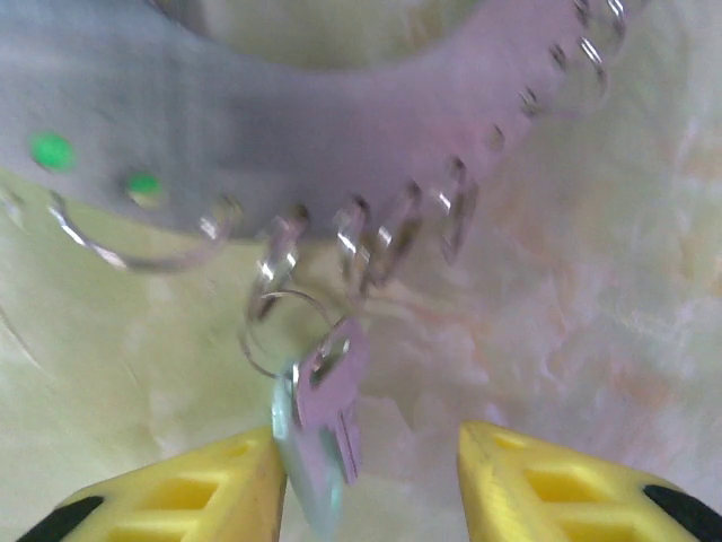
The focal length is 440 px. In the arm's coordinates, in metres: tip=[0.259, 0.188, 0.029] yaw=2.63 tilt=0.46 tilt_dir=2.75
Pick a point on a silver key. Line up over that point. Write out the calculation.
Silver key: pixel (327, 378)
Where the gripper would land: (346, 407)
Offset right in the picture ~ -0.005 m
Offset up in the picture ~ 0.011 m
Picture right, in the arm's axes = (cos(yaw), sin(yaw)) = (cos(2.63), sin(2.63)) = (-0.872, 0.490)
Picture up, in the arm's axes = (-sin(yaw), cos(yaw)) = (-0.490, -0.872)
Move = offset right * picture right + offset up * picture up = -0.005 * (-0.872, 0.490) + 0.011 * (-0.490, -0.872) = (-0.001, -0.012) m
New position = tip + move = (0.259, 0.188) + (-0.001, -0.012) = (0.258, 0.176) m
Length of the move = sqrt((-0.001)**2 + (-0.012)**2) = 0.012 m
Already lined up (within 0.02 m)? 0.012 < 0.02, so yes
